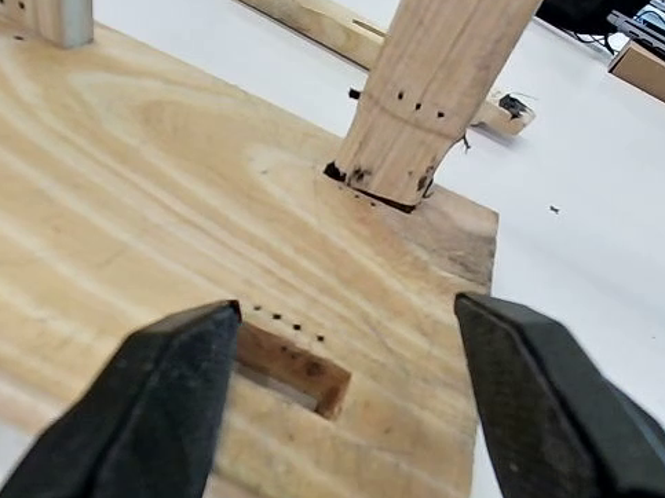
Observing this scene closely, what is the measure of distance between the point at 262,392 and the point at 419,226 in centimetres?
9.4

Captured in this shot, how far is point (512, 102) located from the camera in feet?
1.01

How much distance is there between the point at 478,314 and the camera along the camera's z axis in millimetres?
86

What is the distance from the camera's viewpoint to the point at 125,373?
0.06 meters

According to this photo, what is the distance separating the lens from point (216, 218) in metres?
0.13

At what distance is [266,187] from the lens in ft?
0.48

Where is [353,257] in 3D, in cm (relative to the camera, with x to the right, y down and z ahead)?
(0.7, 0.3, 13.5)

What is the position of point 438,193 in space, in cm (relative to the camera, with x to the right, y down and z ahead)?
(4.5, -2.3, 18.3)

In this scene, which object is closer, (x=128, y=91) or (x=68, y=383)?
(x=68, y=383)

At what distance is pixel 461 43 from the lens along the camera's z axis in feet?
0.49

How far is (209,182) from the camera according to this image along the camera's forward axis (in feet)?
0.46

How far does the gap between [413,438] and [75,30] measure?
196mm

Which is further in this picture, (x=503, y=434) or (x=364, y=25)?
(x=364, y=25)

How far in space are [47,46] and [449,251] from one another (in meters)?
0.18

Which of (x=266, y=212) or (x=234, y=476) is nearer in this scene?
(x=234, y=476)

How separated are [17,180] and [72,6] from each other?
0.319 feet

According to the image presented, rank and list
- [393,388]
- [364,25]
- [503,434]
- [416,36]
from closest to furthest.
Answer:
[503,434]
[393,388]
[416,36]
[364,25]

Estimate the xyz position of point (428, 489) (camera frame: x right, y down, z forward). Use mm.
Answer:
(21, 52, 87)

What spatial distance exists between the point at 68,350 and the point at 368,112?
0.13 m

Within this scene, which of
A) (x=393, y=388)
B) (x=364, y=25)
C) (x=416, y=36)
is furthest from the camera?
(x=364, y=25)

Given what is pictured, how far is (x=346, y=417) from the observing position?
92 mm

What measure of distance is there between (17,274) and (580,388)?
11.1cm

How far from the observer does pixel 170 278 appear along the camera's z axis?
0.11 meters
